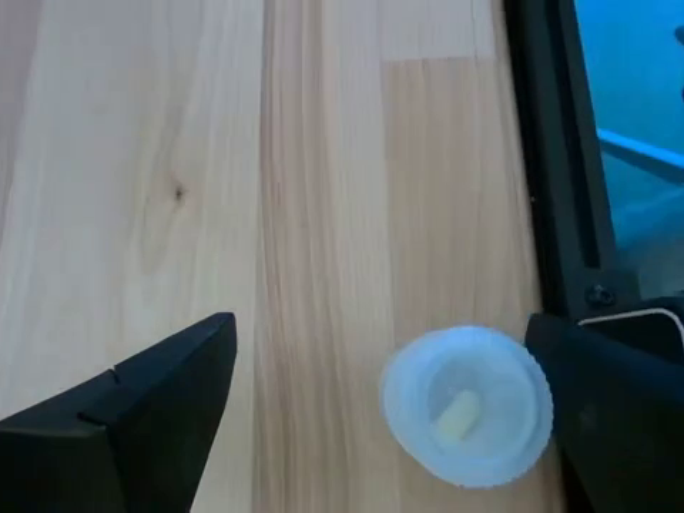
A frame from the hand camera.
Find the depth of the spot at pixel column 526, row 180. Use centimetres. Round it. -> About 18 cm from the camera.
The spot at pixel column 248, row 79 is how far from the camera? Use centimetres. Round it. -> Maybe 19 cm.
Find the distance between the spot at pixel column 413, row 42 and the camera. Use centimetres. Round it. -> 19 cm.
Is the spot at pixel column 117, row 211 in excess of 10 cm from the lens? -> Yes
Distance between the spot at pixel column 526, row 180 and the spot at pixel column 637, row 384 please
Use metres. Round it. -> Around 0.12 m, point to point.
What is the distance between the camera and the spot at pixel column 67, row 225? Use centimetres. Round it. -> Approximately 17 cm.
